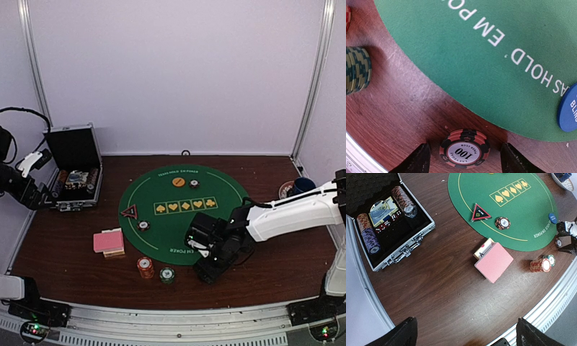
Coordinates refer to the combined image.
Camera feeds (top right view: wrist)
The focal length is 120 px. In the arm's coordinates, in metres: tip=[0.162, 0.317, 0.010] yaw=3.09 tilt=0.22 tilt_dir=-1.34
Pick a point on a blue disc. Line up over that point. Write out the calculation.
Blue disc: at (569, 108)
Going straight down, the gripper lands at: (465, 151)
Gap right in the image: about 0.089 m
Gap up in the image: about 0.036 m
Image right, in the arm's axes = (cos(yaw), sin(yaw)) = (cos(3.09), sin(3.09)) = (-0.999, 0.052)
Image up, in the arm's axes = (-sin(yaw), cos(yaw)) = (-0.052, -0.999)
Move = gap right * image right + gap up * image up = 0.089 * (-0.999, 0.052) + 0.036 * (-0.052, -0.999) = (-0.091, -0.031) m
New position = tip + move = (0.162, 0.317) + (-0.091, -0.031) = (0.071, 0.286) m
Length of the move = sqrt((-0.091)^2 + (-0.031)^2) = 0.096 m
Lined up before moving (within 0.02 m)? 0.096 >= 0.02, so no
